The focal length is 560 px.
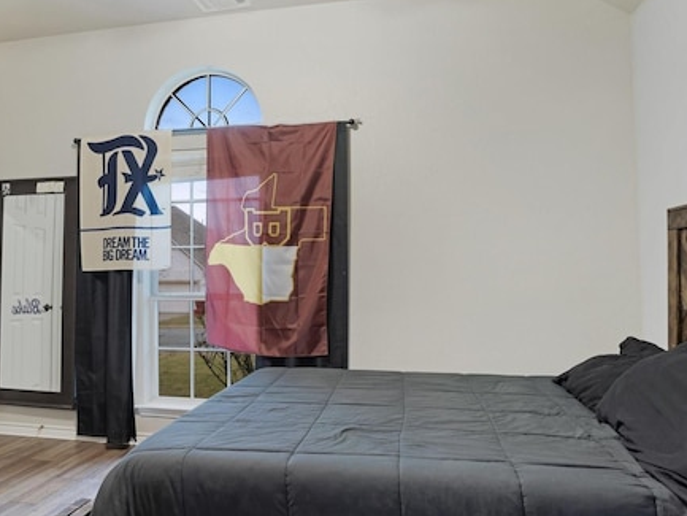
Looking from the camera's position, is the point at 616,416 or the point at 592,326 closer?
the point at 616,416

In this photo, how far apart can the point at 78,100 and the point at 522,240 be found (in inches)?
127

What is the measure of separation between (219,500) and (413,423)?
71 cm

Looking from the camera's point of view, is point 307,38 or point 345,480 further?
point 307,38

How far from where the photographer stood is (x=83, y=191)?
3829 millimetres

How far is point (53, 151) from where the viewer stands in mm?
4021

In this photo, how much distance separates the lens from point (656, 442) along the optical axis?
1.51 meters

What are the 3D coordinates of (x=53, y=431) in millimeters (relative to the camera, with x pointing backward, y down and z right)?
(-3896, 1279, -2150)

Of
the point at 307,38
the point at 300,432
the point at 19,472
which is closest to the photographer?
the point at 300,432

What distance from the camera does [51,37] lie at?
4073 mm

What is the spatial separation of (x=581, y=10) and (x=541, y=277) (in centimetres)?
159

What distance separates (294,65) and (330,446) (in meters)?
2.92

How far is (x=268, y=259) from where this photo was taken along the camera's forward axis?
11.9ft

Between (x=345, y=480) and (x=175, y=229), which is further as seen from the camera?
(x=175, y=229)

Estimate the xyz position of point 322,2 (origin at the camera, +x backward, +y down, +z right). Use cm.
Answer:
(-375, -165, -15)

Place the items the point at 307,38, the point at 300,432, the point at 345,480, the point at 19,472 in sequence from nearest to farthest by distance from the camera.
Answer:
1. the point at 345,480
2. the point at 300,432
3. the point at 19,472
4. the point at 307,38

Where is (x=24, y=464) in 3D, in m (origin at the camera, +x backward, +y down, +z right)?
(-3.32, 1.31, -2.03)

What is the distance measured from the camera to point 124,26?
3.97 metres

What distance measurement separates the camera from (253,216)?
3.67 meters

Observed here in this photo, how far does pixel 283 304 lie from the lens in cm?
361

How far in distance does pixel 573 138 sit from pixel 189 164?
97.9 inches

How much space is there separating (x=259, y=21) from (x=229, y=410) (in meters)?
2.87

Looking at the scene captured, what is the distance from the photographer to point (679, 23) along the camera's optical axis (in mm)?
2892
